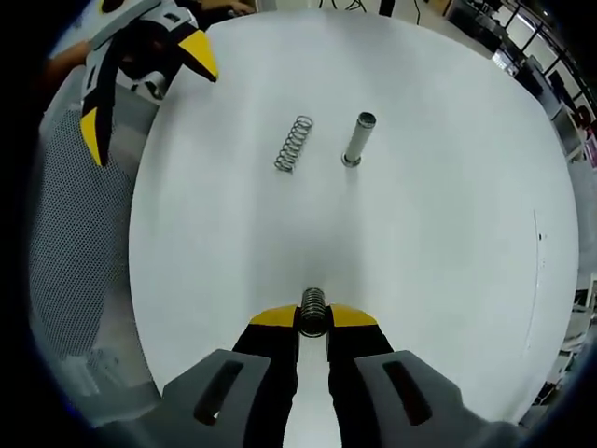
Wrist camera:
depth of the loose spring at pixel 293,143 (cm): 16
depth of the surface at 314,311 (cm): 11
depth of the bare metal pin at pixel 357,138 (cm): 12
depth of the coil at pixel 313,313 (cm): 11
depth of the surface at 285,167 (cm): 16
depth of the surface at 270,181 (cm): 16
